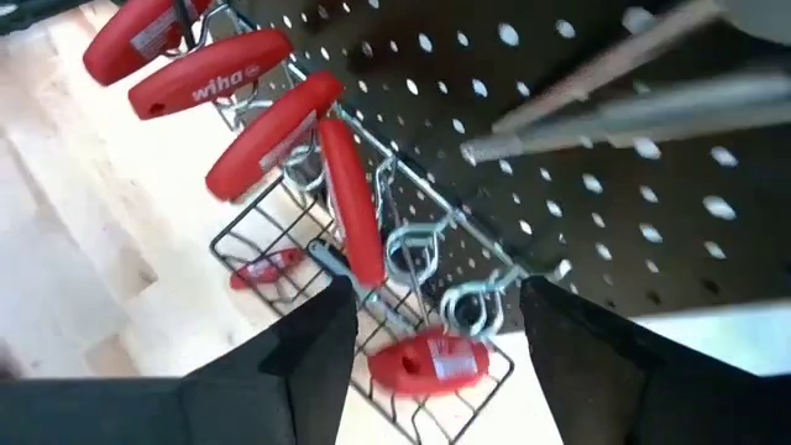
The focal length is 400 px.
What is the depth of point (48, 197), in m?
0.41
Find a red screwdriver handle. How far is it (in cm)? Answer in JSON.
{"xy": [210, 73], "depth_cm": 17.4}
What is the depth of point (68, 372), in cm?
36.4
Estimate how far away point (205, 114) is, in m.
0.46
